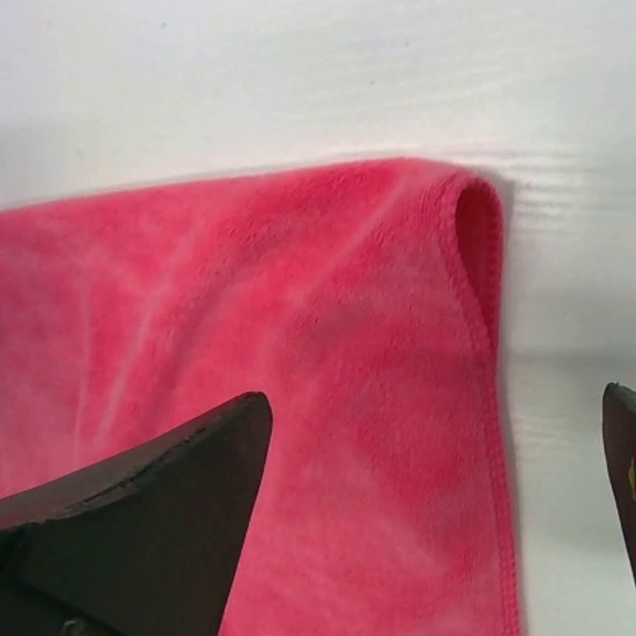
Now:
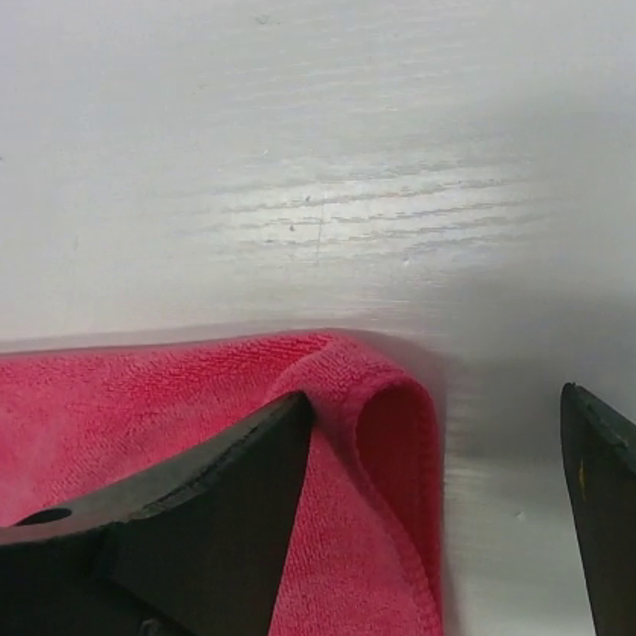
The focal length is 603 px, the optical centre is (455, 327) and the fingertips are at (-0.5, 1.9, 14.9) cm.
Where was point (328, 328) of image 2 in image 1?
[422, 154]
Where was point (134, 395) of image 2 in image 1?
[256, 204]
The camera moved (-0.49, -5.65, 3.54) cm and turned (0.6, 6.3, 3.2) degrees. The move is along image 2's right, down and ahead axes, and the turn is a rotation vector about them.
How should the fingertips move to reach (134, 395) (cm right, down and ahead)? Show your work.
Same point in image 1: (256, 204)
Lens distortion: small
With the camera's turn undone = (256, 204) rotated by (-0.6, -6.3, -3.2) degrees = (173, 219)
Parallax in y = 219 − 395 = -176 px
Pixels from centre = 219 − 327 = -108 px
Depth = (focal length × move down − pixels from centre × move ahead) / parallax = (603 × (-5.65) − (-108) × 3.54) / (-176) = (-3406.95 − (-382.32)) / (-176) = -3024.63 / (-176) = 17.2 cm
Right of the camera ≈ -9.3 cm
Down from the camera ≈ 2.0 cm
From the fingertips = (right, down, depth) − fingertips = (-9.3, 2.0, 17.2) − (-0.5, 1.9, 14.9) = (-8.8, 0.1, 2.3) cm
Between the fingers? no
